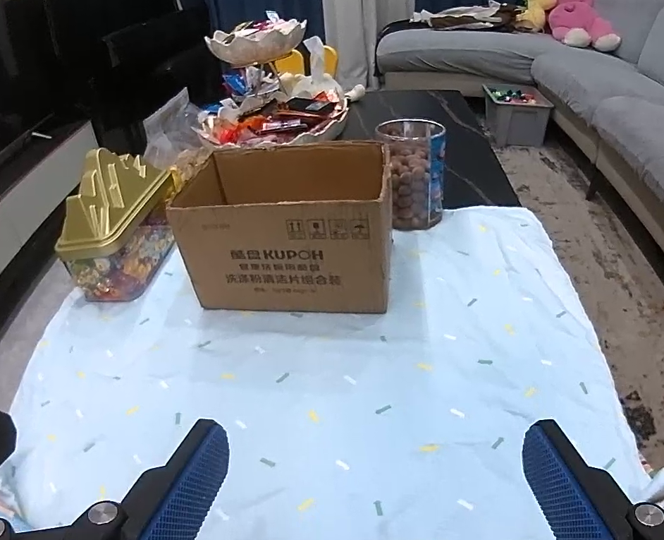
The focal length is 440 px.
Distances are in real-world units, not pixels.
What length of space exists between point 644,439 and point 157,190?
3.322ft

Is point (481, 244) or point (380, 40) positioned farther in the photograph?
point (380, 40)

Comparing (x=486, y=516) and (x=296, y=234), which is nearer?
(x=486, y=516)

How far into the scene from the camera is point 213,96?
266.7 cm

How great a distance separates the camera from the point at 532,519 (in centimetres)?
28.2

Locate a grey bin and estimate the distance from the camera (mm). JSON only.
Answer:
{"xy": [517, 116], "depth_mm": 1666}

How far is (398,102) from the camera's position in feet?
3.594

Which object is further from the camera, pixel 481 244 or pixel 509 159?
pixel 509 159

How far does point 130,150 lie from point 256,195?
1.932 metres

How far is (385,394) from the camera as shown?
0.406m

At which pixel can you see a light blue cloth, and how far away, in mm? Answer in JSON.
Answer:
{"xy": [334, 381], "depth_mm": 426}

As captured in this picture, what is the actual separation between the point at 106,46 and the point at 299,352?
68.02 inches

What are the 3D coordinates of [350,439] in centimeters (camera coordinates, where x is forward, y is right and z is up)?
(37.2, 1.5, -15.2)

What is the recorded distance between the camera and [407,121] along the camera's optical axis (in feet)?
2.004

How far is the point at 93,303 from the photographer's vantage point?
1.877 feet

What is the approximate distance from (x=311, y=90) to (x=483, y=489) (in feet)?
2.980

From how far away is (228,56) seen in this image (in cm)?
72.5

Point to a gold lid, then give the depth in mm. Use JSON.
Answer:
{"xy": [115, 233], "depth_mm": 521}

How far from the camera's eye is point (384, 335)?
465 mm

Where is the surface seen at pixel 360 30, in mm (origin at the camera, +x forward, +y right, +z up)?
(2426, 144, 1503)
